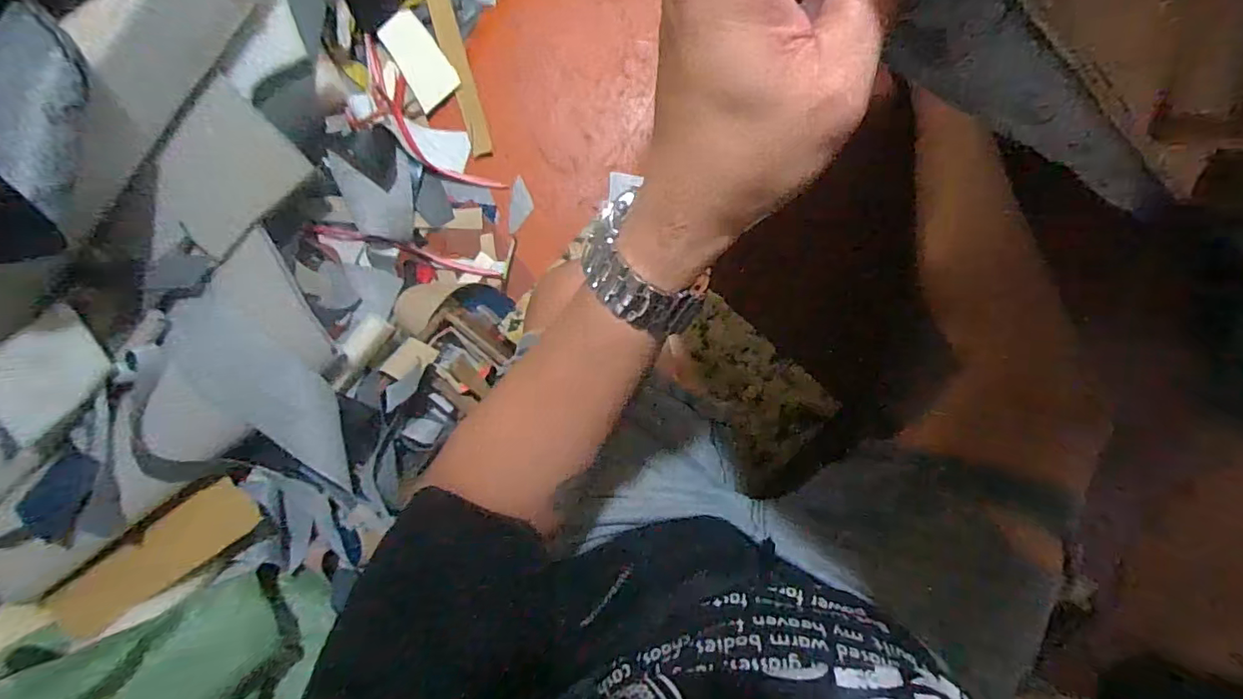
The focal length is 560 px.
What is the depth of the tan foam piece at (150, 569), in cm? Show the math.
Edges: (59, 627), (248, 494)
Real size ≈ 24.3 cm
Size in the image = √((248 − 59)² + (627 − 494)²) = 231 px
Distance from the camera = focal length × real size ÷ size in the image = 560 × 24.3 ÷ 231 = 58.9 cm
